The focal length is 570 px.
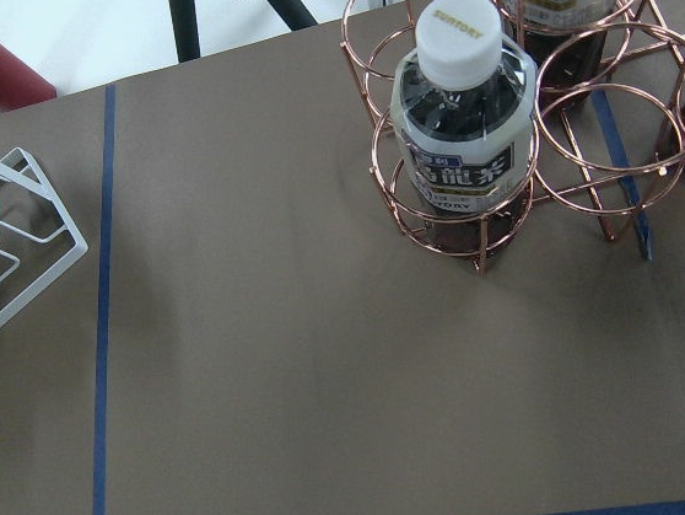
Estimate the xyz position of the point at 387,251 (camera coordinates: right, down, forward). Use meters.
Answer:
(0.033, -0.004, 0.413)

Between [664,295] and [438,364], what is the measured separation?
149mm

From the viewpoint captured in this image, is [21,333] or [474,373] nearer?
[474,373]

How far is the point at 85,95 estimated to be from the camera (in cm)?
53.4

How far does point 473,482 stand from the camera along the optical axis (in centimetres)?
35.6

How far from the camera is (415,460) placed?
1.207 feet

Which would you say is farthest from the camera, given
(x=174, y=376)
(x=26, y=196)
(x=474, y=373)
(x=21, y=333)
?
(x=26, y=196)

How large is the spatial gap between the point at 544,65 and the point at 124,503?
400 millimetres

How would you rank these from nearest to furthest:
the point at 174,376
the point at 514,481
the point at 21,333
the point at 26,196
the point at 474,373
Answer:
the point at 514,481
the point at 474,373
the point at 174,376
the point at 21,333
the point at 26,196

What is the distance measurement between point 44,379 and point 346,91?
333 millimetres

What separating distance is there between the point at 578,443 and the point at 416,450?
0.099 metres

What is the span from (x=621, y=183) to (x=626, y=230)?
0.033m

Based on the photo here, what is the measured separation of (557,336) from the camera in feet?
1.204

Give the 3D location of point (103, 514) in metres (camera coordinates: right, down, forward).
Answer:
(-0.171, 0.184, 0.411)

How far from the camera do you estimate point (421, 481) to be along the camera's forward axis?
0.364 m

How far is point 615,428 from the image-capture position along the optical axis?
34.4 cm

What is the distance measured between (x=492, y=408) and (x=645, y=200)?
0.554ft

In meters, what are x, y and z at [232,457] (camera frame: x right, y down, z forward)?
(-0.076, 0.139, 0.400)

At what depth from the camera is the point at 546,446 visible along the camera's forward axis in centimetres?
35.1

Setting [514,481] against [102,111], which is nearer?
[514,481]

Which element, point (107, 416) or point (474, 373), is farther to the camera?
point (107, 416)

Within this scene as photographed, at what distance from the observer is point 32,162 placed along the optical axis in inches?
20.29

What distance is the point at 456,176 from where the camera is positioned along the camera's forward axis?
251 millimetres
